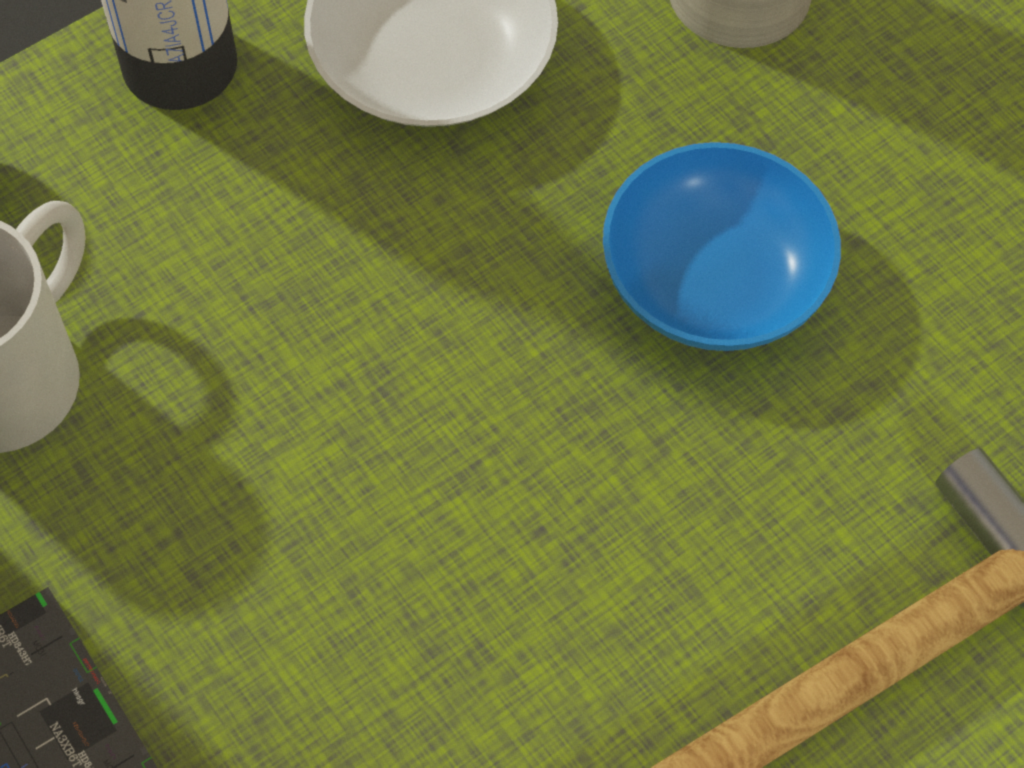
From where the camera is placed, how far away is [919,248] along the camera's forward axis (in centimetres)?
99.1

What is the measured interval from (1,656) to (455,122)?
335 mm

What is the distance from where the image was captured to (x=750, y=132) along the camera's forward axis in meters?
1.023

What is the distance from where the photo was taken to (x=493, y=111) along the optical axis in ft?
3.275

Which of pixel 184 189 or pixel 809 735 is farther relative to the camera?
pixel 184 189

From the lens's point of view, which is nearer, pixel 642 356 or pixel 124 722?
pixel 124 722

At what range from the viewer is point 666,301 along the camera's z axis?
0.972 meters

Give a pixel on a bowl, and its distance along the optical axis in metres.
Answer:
(430, 54), 1.040 metres

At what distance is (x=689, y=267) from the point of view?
0.981 m

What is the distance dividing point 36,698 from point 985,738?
41.2 cm

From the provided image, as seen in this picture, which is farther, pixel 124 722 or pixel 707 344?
pixel 707 344

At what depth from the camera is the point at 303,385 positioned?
37.57 inches

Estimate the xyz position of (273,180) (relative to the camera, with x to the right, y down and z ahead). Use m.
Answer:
(-0.120, -0.102, 1.008)

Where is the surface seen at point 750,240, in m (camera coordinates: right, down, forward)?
(0.117, -0.071, 0.988)

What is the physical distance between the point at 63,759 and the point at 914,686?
371 mm

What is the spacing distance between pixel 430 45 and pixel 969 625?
1.332ft

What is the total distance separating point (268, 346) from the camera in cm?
96.4

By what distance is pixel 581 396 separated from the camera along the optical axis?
0.952 metres
